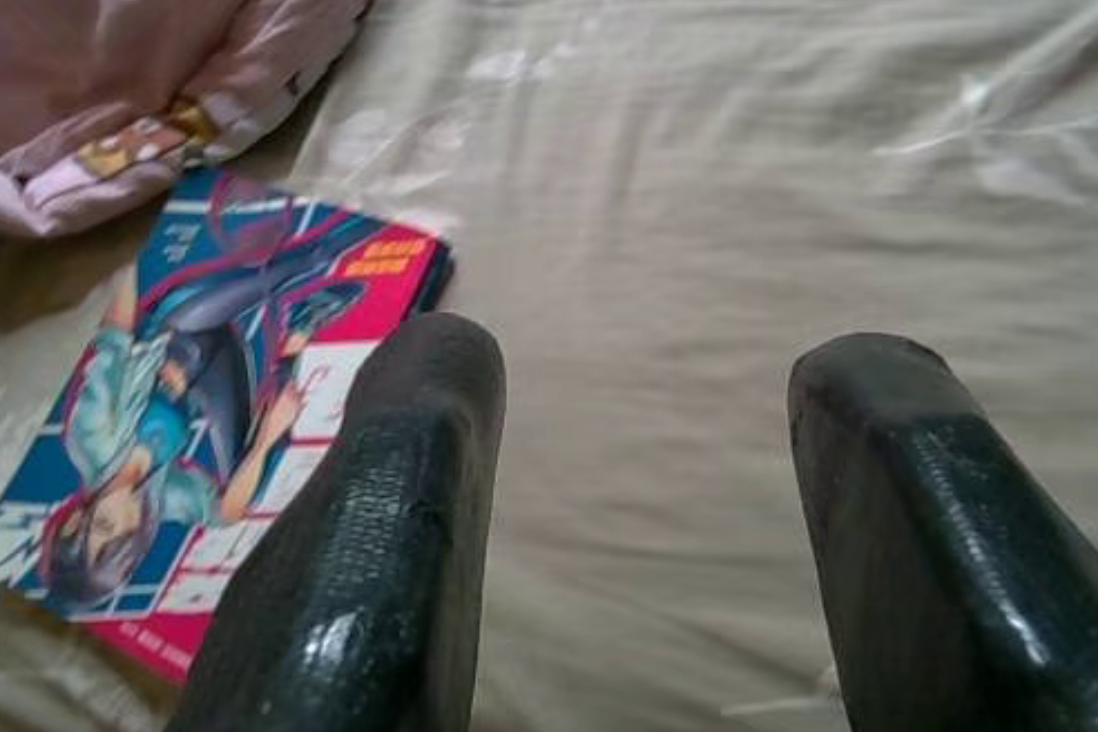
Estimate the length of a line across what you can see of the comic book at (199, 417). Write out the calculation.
Real size: about 20.4 cm
Opposite edges: (76, 621), (330, 204)
Apparent size = sqrt((330 - 76)^2 + (621 - 204)^2) = 488 px
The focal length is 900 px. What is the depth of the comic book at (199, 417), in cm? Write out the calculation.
Depth = focal length * real size / apparent size = 900 * 20.4 / 488 = 37.6 cm
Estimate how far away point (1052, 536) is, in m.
0.062
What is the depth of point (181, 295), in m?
0.413
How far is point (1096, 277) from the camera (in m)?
0.321
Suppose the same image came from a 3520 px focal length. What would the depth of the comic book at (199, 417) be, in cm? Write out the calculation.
Depth = focal length * real size / apparent size = 3520 * 20.4 / 488 = 147.1 cm
